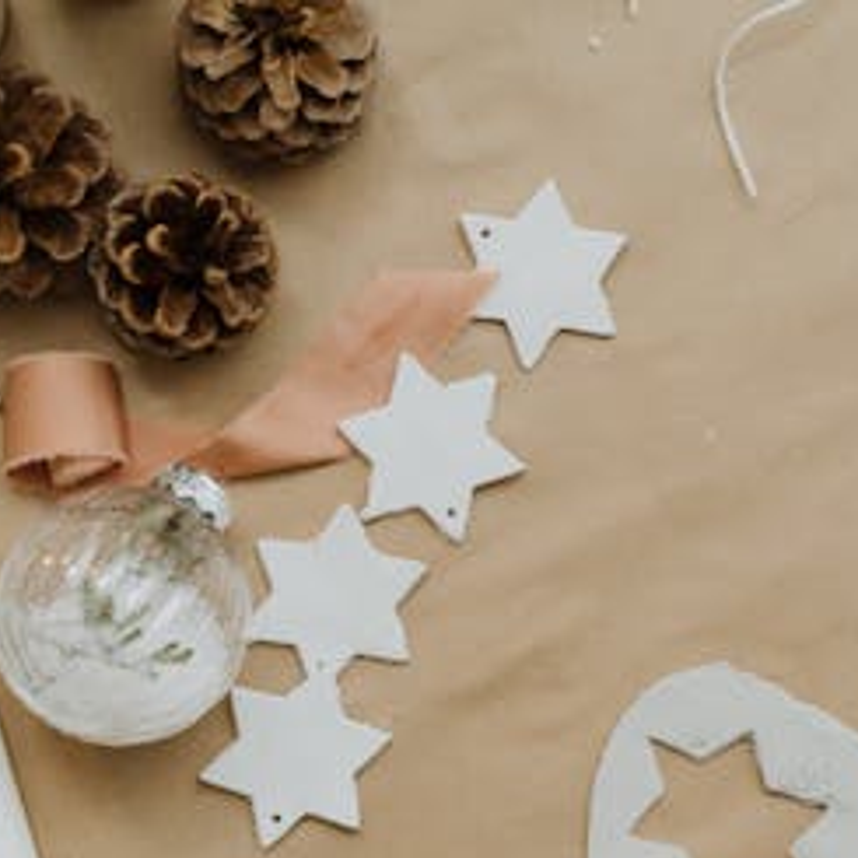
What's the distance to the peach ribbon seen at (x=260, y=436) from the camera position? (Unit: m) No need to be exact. Maybe 0.84 m.
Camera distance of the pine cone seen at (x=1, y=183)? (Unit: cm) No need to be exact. Somewhere near 82 cm.
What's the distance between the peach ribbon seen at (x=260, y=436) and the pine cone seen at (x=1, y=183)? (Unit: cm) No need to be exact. ~11 cm
